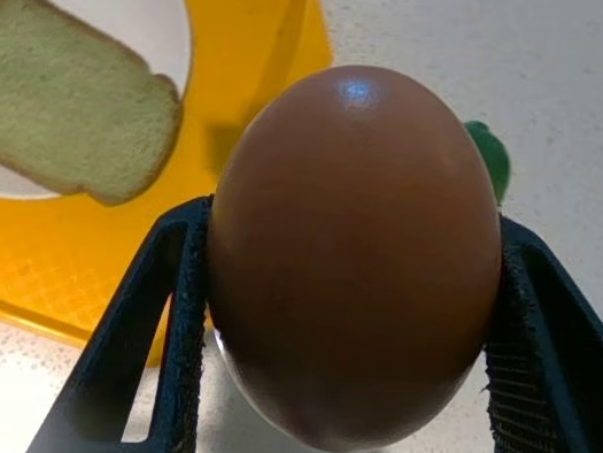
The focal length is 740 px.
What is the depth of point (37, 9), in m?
0.446
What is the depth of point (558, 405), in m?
0.087
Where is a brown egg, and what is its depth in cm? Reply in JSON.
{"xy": [355, 219], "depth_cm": 9.7}
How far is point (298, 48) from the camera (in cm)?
48.5
